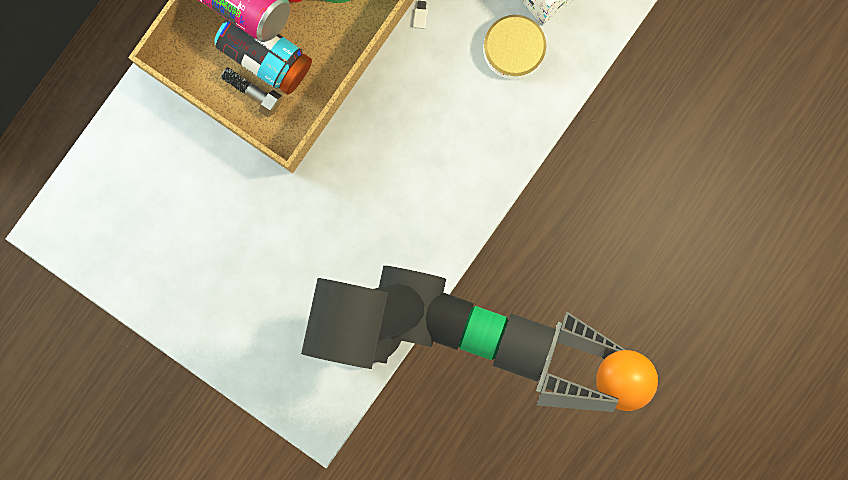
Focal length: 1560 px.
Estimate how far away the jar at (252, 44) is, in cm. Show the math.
Actual span ≈ 13.0 cm
Edge pixels: (222, 24), (302, 78)
Span in pixels = √((302 − 222)² + (78 − 24)²) = 97 px
Distance from the camera = focal length × actual span ÷ span in pixels = 1560 × 13.0 ÷ 97 = 209.1 cm
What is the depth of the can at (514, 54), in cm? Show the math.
Actual span ≈ 8.6 cm
Edge pixels: (514, 15), (514, 78)
Span in pixels = 78 − 15 = 63 px
Distance from the camera = focal length × actual span ÷ span in pixels = 1560 × 8.6 ÷ 63 = 213.0 cm
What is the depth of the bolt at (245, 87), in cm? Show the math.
Actual span ≈ 9.0 cm
Edge pixels: (223, 72), (276, 107)
Span in pixels = √((276 − 223)² + (107 − 72)²) = 64 px
Distance from the camera = focal length × actual span ÷ span in pixels = 1560 × 9.0 ÷ 64 = 219.4 cm
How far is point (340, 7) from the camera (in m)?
2.156
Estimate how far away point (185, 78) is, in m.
2.150
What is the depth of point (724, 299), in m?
2.950
